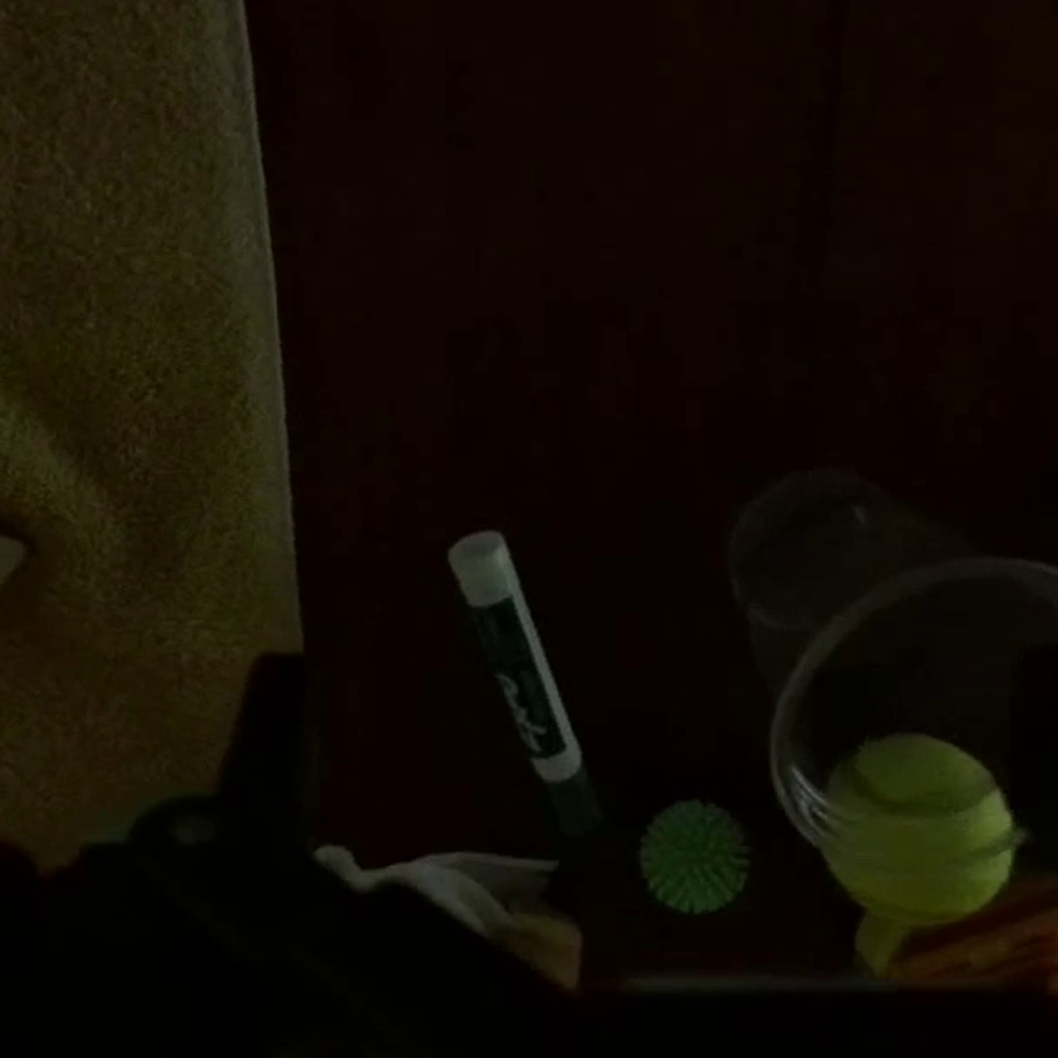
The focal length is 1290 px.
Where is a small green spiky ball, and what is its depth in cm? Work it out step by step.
Pixel: (697, 854)
Edge pixels: (695, 799), (695, 916)
Size in the image = 916 - 799 = 117 px
Real size ≈ 4.1 cm
Distance = focal length · real size / size in the image = 1290 · 4.1 / 117 = 45.2 cm
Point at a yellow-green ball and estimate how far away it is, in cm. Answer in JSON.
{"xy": [923, 841], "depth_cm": 42.5}
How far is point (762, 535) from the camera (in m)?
0.42
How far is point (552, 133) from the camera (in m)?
0.36
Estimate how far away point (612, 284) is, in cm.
38.1
